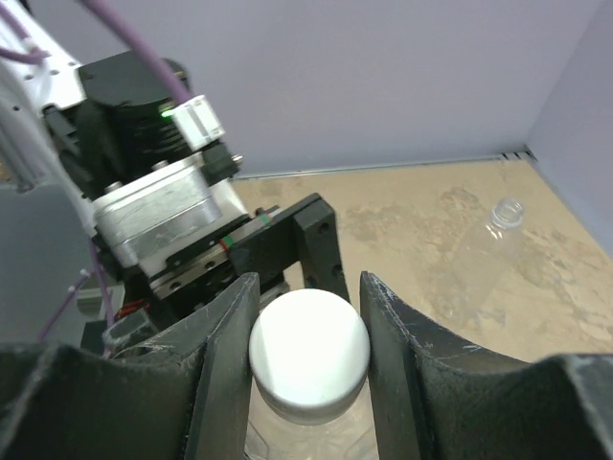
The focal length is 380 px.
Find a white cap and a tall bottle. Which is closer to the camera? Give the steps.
White cap: pixel (309, 344), depth ≈ 11.6 cm
Tall bottle: pixel (488, 248), depth ≈ 43.7 cm
Depths: 11.6 < 43.7
Closer to the camera: white cap
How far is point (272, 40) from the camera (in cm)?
60.6
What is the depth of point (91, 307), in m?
0.529
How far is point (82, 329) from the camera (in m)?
0.507
